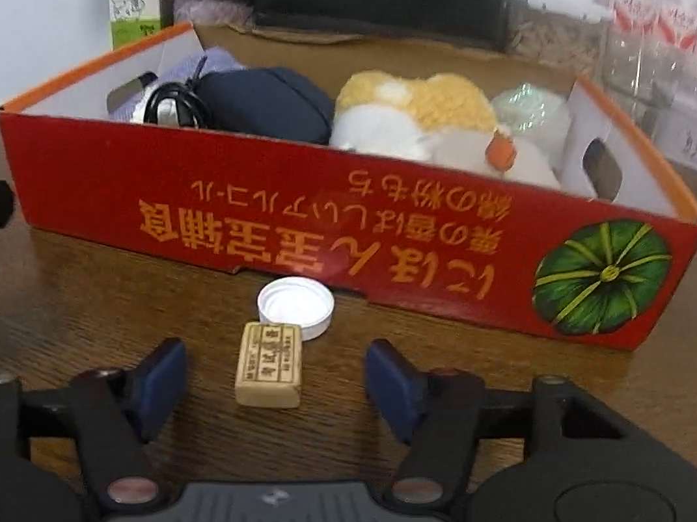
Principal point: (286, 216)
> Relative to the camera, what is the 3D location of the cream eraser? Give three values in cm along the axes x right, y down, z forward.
(-0.2, 4.1, 16.9)
